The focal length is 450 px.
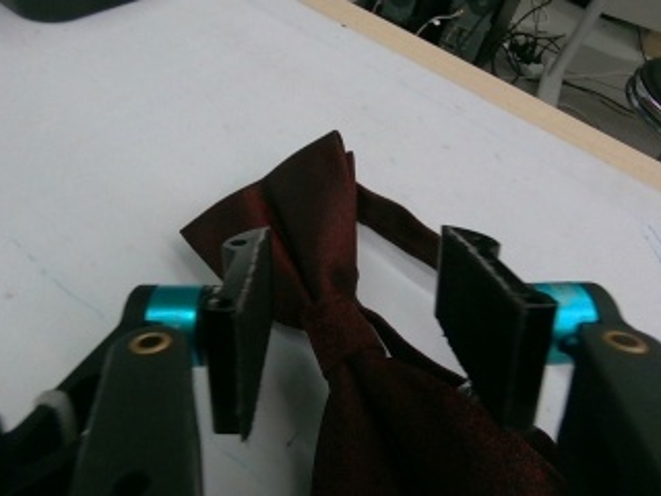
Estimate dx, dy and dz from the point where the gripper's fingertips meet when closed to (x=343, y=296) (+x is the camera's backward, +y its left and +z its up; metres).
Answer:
(0.004, 0.000, -0.005)

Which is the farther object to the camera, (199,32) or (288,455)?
(199,32)

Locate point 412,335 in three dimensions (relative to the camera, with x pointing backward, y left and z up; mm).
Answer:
(-137, -24, -26)

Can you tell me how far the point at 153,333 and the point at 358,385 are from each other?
4.5cm

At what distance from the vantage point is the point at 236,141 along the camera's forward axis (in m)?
0.18

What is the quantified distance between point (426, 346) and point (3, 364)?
0.11 metres

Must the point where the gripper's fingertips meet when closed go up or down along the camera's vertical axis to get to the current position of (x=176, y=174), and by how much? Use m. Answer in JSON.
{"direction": "up", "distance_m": 0.033}

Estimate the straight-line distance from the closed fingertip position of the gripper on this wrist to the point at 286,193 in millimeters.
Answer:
28

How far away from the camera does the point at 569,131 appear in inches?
10.02

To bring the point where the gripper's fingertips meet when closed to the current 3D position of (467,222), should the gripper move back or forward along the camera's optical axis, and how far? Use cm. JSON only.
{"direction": "forward", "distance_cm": 5.9}

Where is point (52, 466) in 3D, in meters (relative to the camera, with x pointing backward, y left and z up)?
(-0.049, 0.031, -0.025)

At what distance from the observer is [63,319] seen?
11.9cm

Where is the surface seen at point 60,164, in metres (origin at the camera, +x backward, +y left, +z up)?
(-0.153, 0.095, 0.030)

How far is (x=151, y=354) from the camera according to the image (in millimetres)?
61

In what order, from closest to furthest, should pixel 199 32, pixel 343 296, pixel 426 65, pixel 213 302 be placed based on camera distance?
pixel 213 302 < pixel 343 296 < pixel 199 32 < pixel 426 65

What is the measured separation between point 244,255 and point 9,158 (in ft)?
0.40

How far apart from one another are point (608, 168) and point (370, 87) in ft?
0.38

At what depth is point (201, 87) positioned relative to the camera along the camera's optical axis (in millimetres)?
195

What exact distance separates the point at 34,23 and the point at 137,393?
0.23m

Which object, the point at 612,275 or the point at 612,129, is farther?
the point at 612,129

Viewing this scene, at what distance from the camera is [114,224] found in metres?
0.14

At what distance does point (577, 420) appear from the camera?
0.07 m

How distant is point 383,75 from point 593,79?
1905 millimetres

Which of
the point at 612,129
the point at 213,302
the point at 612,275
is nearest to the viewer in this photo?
the point at 213,302

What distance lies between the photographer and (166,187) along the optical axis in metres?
0.16

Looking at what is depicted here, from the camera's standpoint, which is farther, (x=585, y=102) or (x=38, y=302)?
(x=585, y=102)

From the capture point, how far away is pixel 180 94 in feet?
0.62
